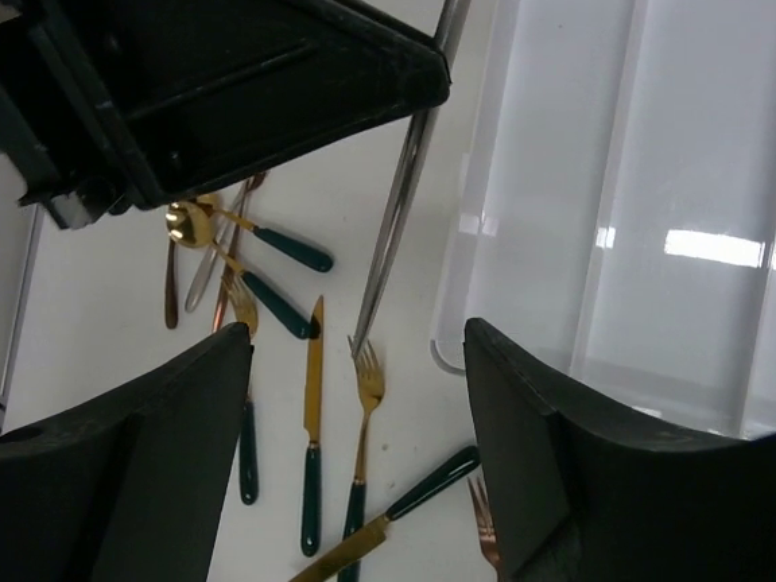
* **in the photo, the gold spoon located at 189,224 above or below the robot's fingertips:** above
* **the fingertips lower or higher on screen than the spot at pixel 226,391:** higher
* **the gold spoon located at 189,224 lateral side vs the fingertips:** left
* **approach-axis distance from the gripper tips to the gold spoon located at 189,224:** 247 mm
